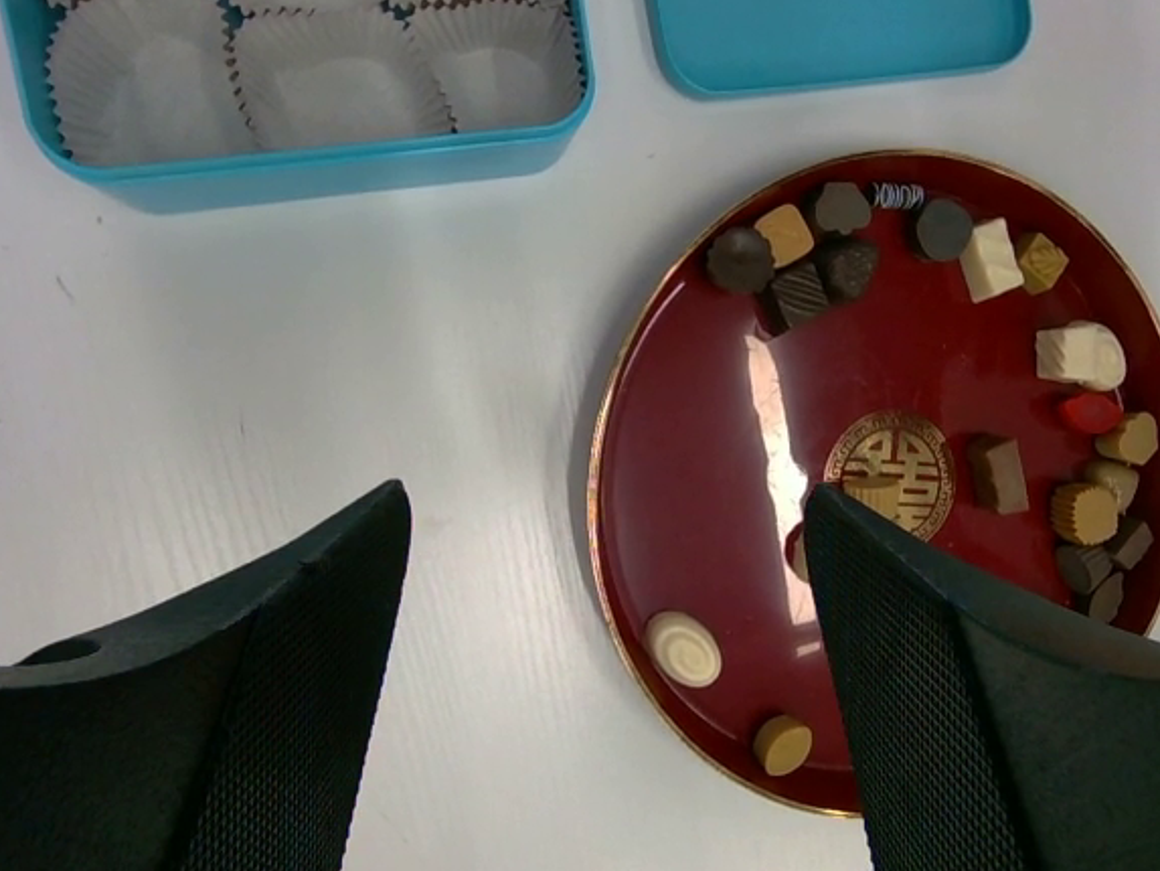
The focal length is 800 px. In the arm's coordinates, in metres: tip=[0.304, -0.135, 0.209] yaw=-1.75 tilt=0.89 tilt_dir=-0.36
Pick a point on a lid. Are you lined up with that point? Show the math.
Lid: pixel (768, 5)
Going straight down, the gripper lands at: (509, 446)
Gap right in the image ~ 0.115 m
Gap up in the image ~ 0.198 m
Image right, in the arm's axes = (cos(yaw), sin(yaw)) = (cos(-1.75), sin(-1.75)) = (-0.178, -0.984)
Image up, in the arm's axes = (-sin(yaw), cos(yaw)) = (0.984, -0.178)
Move = gap right * image right + gap up * image up = 0.115 * (-0.178, -0.984) + 0.198 * (0.984, -0.178) = (0.174, -0.148) m
New position = tip + move = (0.304, -0.135) + (0.174, -0.148) = (0.478, -0.283) m
Distance to move = sqrt(0.174**2 + (-0.148)**2) = 0.228 m
Lined up (within 0.02 m)? 0.228 >= 0.02, so no
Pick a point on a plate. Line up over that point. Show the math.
Plate: pixel (727, 416)
Going straight down, the gripper lands at: (509, 446)
Gap right in the image ~ 0.096 m
Gap up in the image ~ 0.012 m
Image right, in the arm's axes = (cos(yaw), sin(yaw)) = (cos(-1.75), sin(-1.75)) = (-0.178, -0.984)
Image up, in the arm's axes = (-sin(yaw), cos(yaw)) = (0.984, -0.178)
Move = gap right * image right + gap up * image up = 0.096 * (-0.178, -0.984) + 0.012 * (0.984, -0.178) = (-0.005, -0.097) m
New position = tip + move = (0.304, -0.135) + (-0.005, -0.097) = (0.299, -0.232) m
Distance to move = sqrt((-0.005)**2 + (-0.097)**2) = 0.097 m
Lined up to begin with (within 0.02 m)? 0.097 >= 0.02, so no
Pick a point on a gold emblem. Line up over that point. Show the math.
Gold emblem: pixel (901, 446)
Going straight down, the gripper lands at: (509, 446)
Gap right in the image ~ 0.184 m
Gap up in the image ~ -0.002 m
Image right, in the arm's axes = (cos(yaw), sin(yaw)) = (cos(-1.75), sin(-1.75)) = (-0.178, -0.984)
Image up, in the arm's axes = (-sin(yaw), cos(yaw)) = (0.984, -0.178)
Move = gap right * image right + gap up * image up = 0.184 * (-0.178, -0.984) + (-0.002) * (0.984, -0.178) = (-0.035, -0.181) m
New position = tip + move = (0.304, -0.135) + (-0.035, -0.181) = (0.269, -0.316) m
Distance to move = sqrt((-0.035)**2 + (-0.181)**2) = 0.184 m
Lined up to begin with (within 0.02 m)? 0.184 >= 0.02, so no
